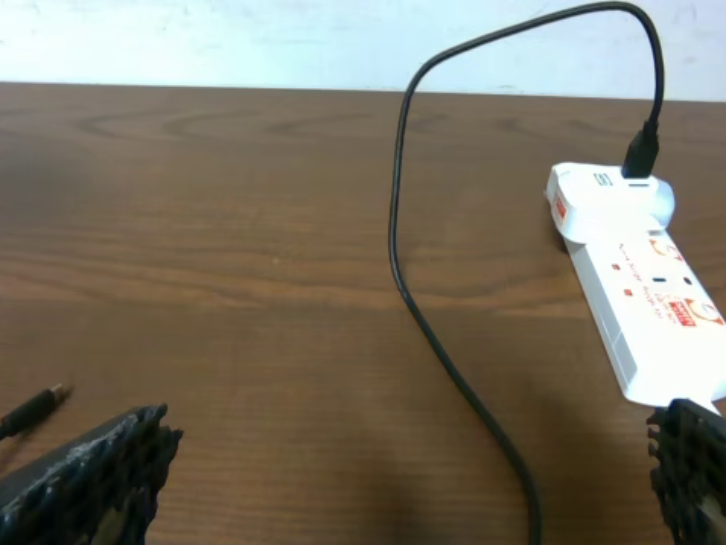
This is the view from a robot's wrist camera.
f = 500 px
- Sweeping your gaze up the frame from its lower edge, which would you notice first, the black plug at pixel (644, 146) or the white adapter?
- the white adapter
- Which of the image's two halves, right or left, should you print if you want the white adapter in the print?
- right
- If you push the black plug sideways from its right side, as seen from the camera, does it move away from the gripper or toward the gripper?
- toward the gripper
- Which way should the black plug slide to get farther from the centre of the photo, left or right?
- right
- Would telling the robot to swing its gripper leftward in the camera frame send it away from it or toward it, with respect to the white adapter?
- away from it
